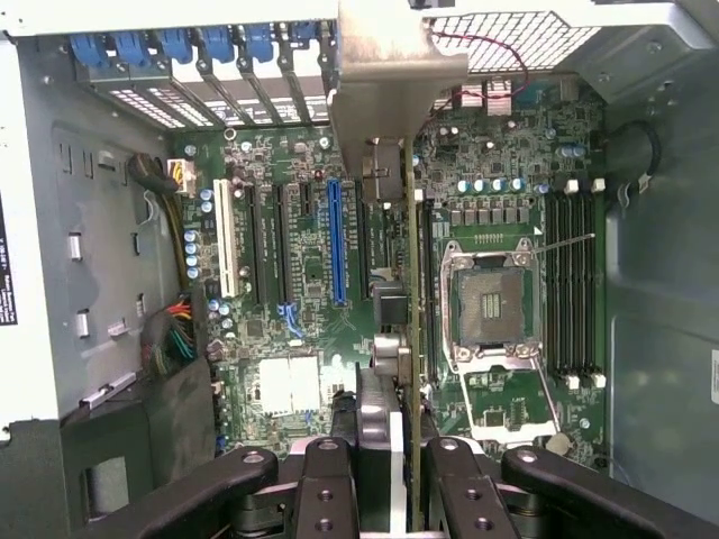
Tell me the distance from the viewpoint to the spot at pixel <649, 264>.
(A) 0.137 m
(B) 0.064 m
(C) 0.291 m
Answer: C
depth of the green motherboard seen at <302, 337>
(A) 0.340 m
(B) 0.625 m
(C) 2.103 m
(D) 1.146 m
Answer: A
Camera-to-spot at pixel <471, 467> range?
(A) 0.053 m
(B) 0.096 m
Answer: B
Find the distance between the green motherboard seen at <302, 337> and the square metal processor socket seen at <490, 302>.
(A) 0.073 m
(B) 0.597 m
(C) 0.147 m
(D) 0.296 m
Answer: C
What's the distance to the square metal processor socket seen at <490, 302> from the camera position?
(A) 0.340 m
(B) 0.219 m
Answer: A
